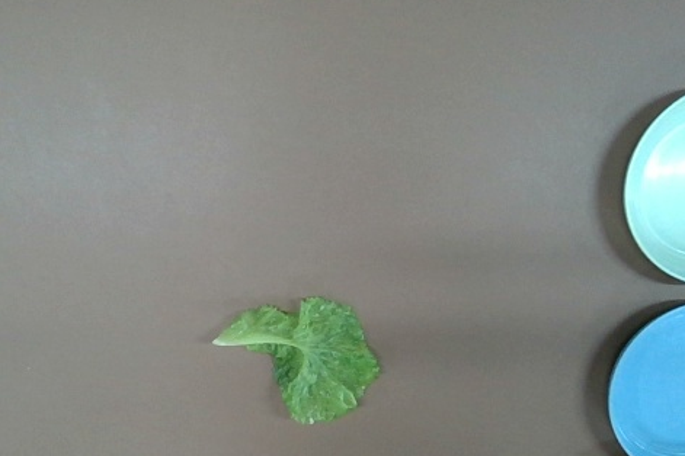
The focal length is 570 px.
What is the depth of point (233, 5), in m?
0.55
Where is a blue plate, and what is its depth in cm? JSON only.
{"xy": [677, 382], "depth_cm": 60.0}
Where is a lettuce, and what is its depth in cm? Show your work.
Location: (325, 360)
Edge pixels: (262, 306), (359, 398)
Span in pixels = √((359 - 262)² + (398 - 306)²) = 134 px
Physical span ≈ 14.3 cm
Distance = focal length · physical span / span in pixels = 570 · 14.3 / 134 = 60.8 cm
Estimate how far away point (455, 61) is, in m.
0.56
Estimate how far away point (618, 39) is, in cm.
55.0
